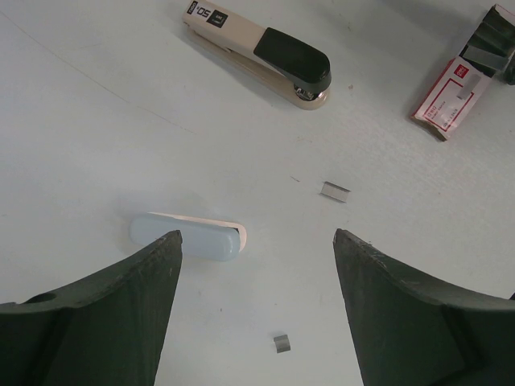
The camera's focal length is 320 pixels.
Compute the distance along the gripper's forward axis from the finger tips to the stapler at column 290, row 67.
About 15.9 centimetres, forward only.
So is the stapler at column 290, row 67 left of the fingers, or right of them?
Confirmed: right.
